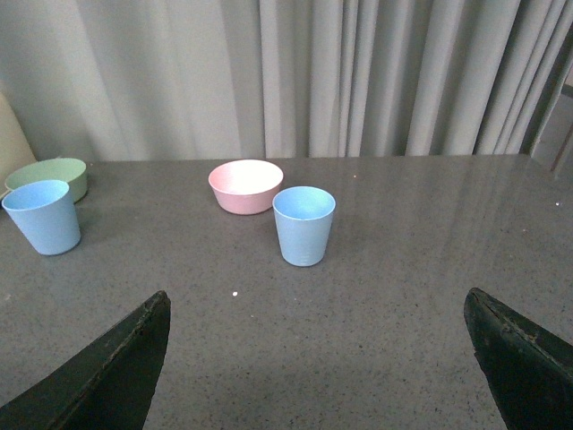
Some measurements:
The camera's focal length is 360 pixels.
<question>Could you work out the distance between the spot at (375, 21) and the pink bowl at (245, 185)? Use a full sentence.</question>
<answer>As the crow flies, the spot at (375, 21) to the pink bowl at (245, 185) is 0.344 meters.</answer>
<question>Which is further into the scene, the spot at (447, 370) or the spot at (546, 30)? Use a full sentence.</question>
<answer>Seen from the camera, of the spot at (447, 370) and the spot at (546, 30) the further one is the spot at (546, 30).</answer>
